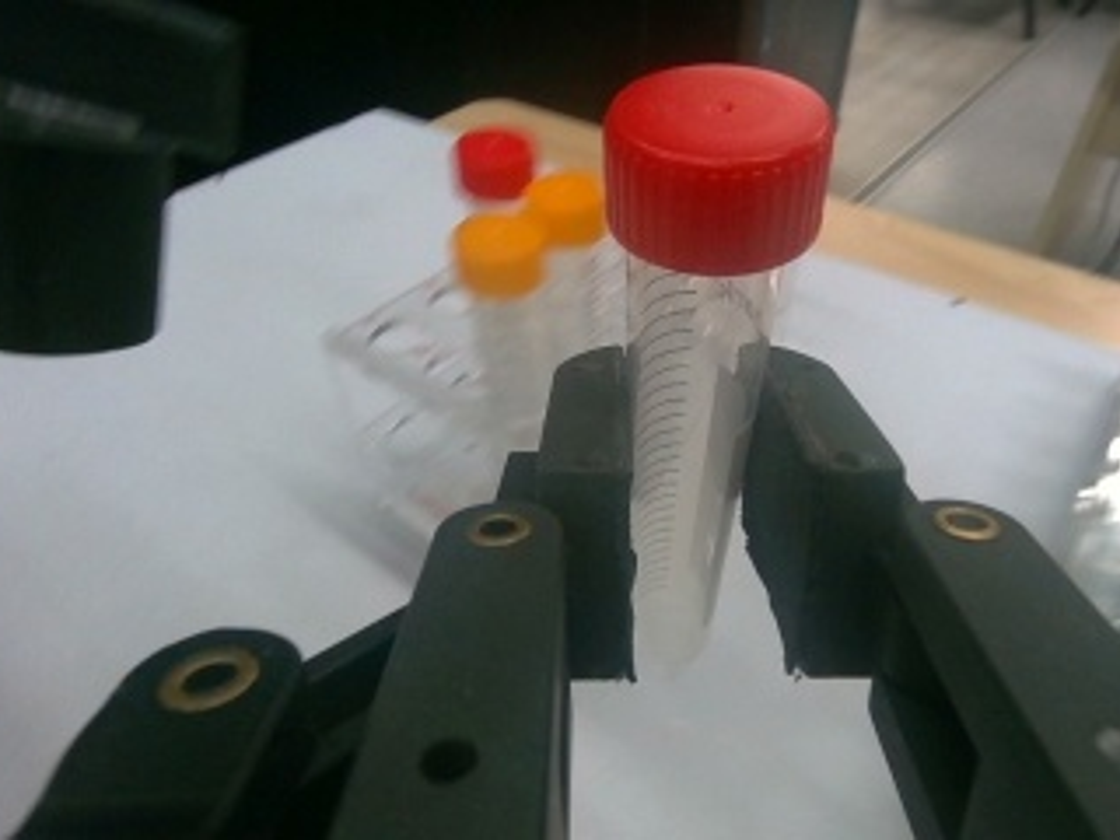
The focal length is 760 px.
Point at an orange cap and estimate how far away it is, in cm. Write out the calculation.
Pixel: (495, 239)
Edges: (456, 257), (544, 257)
Size in pixels = 544 - 456 = 88 px
Real size ≈ 1.9 cm
Distance = focal length · real size / size in pixels = 760 · 1.9 / 88 = 16.4 cm
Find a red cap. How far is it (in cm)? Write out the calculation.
Pixel: (719, 131)
Edges: (607, 171), (827, 171)
Size in pixels = 827 - 607 = 220 px
Real size ≈ 1.9 cm
Distance = focal length · real size / size in pixels = 760 · 1.9 / 220 = 6.6 cm
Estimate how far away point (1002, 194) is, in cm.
193.7
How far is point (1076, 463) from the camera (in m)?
0.286
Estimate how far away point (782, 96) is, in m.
0.066
